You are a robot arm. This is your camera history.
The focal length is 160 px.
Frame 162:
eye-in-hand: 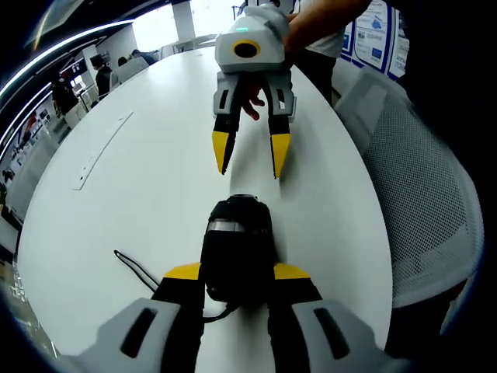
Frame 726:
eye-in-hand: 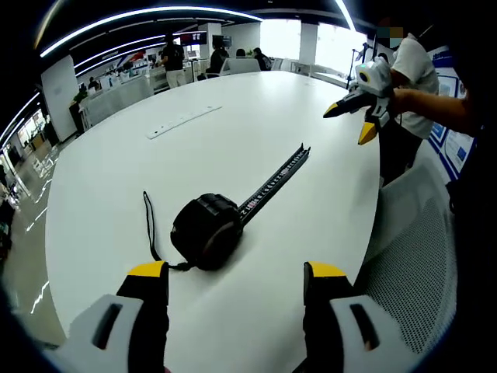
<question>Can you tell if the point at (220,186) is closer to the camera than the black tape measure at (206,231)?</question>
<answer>No.</answer>
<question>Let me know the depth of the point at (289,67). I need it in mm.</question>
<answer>Estimated at 4295 millimeters.</answer>
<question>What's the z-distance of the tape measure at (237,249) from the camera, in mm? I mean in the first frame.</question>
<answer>Around 87 millimeters.</answer>
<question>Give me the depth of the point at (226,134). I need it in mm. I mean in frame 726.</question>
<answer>417 millimeters.</answer>
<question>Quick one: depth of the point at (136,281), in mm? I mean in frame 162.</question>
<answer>Somewhere near 143 millimeters.</answer>
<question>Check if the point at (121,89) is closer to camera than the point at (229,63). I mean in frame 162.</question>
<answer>No.</answer>
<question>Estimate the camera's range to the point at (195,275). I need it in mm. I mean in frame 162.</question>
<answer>It's about 91 millimeters away.</answer>
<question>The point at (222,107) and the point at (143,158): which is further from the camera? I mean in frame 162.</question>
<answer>It's the point at (143,158).</answer>
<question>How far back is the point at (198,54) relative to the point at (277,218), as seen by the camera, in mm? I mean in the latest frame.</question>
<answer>2394 millimeters, approximately.</answer>
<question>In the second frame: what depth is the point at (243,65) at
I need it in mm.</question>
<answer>Looks like 1316 millimeters.</answer>
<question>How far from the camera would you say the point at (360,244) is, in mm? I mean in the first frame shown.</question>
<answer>Estimated at 157 millimeters.</answer>
